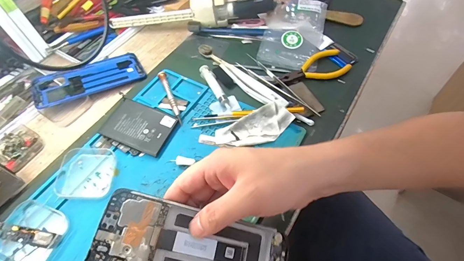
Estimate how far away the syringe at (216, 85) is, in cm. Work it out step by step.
Edges: (201, 66), (231, 110)
Physical size across the view ≈ 7.9 cm
Apparent size = √((231 − 201)² + (110 − 66)²) = 53 px
Focal length ≈ 270 px
Distance = focal length × physical size / apparent size = 270 × 7.9 / 53 = 40.2 cm
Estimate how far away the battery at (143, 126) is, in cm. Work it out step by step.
Edges: (111, 114), (167, 140)
Physical size across the view ≈ 8.4 cm
Apparent size = √((167 − 111)² + (140 − 114)²) = 62 px
Distance = focal length × physical size / apparent size = 270 × 8.4 / 62 = 36.6 cm
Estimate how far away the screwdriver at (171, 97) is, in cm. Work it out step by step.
Edges: (159, 72), (182, 123)
Physical size across the view ≈ 8.3 cm
Apparent size = √((182 − 159)² + (123 − 72)²) = 56 px
Distance = focal length × physical size / apparent size = 270 × 8.3 / 56 = 40.0 cm
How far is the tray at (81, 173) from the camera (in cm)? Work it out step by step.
Edges: (58, 173), (117, 173)
Physical size across the view ≈ 7.3 cm
Apparent size = 117 − 58 = 59 px
Distance = focal length × physical size / apparent size = 270 × 7.3 / 59 = 33.4 cm
